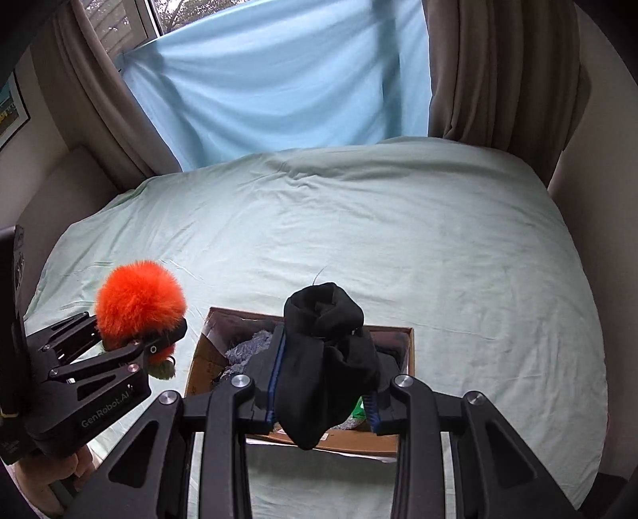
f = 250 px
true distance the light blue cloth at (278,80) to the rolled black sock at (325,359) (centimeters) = 92.2
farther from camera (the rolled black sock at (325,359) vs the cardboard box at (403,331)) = cardboard box
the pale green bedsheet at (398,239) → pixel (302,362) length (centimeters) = 41.2
